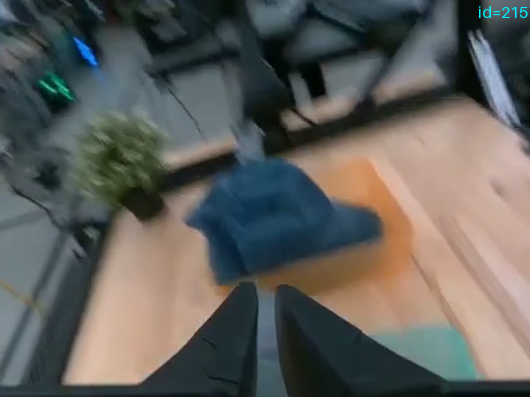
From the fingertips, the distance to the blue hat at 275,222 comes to 36 centimetres.
